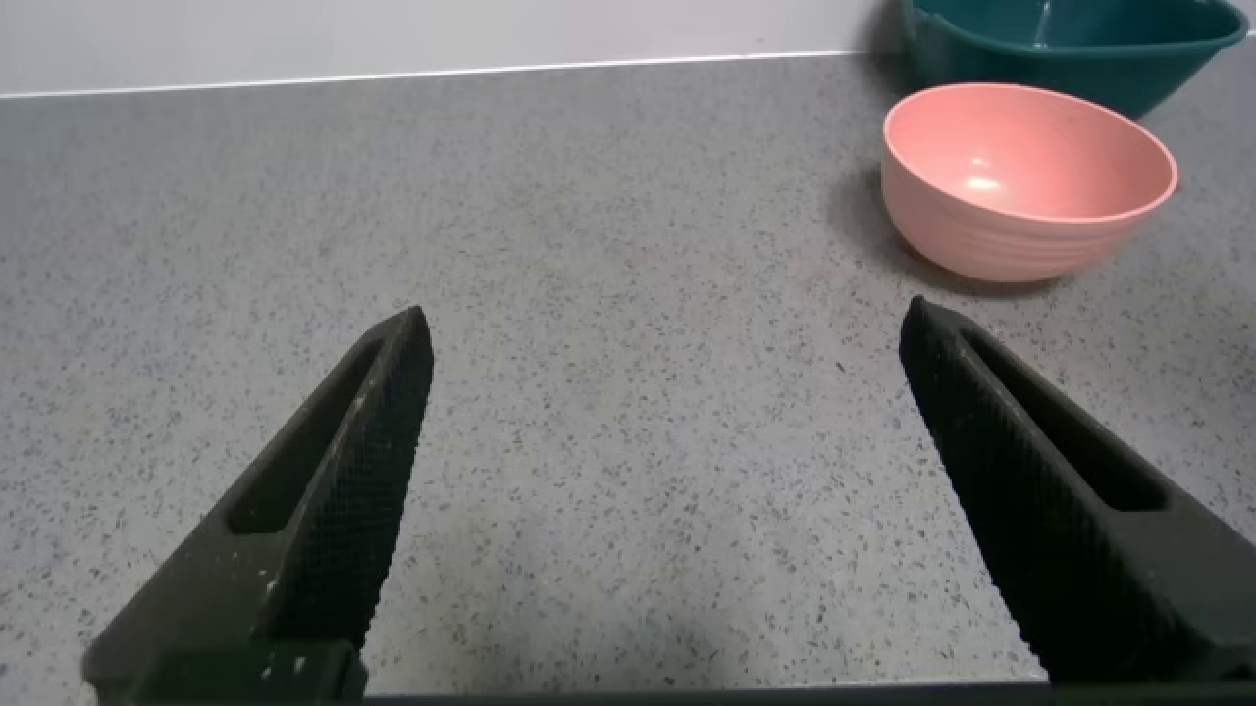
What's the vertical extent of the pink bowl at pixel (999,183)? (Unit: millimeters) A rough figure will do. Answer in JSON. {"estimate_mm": 67}
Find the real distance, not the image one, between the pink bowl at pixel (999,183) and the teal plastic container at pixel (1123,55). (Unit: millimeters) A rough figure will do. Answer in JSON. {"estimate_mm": 117}
